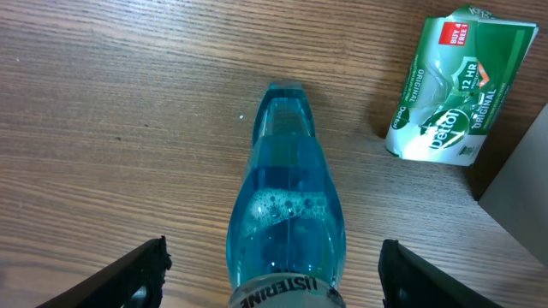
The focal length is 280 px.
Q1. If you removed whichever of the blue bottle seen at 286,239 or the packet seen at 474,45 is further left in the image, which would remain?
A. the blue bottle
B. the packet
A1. B

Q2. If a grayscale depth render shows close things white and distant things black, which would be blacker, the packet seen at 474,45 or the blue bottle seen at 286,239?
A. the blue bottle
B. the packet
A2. B

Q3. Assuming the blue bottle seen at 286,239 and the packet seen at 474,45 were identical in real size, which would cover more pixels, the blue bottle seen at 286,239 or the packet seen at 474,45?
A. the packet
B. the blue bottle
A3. B

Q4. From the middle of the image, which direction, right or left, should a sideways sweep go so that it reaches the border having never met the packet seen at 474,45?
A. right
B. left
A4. B

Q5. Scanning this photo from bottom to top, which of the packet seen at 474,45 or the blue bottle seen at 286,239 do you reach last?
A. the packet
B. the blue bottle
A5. A

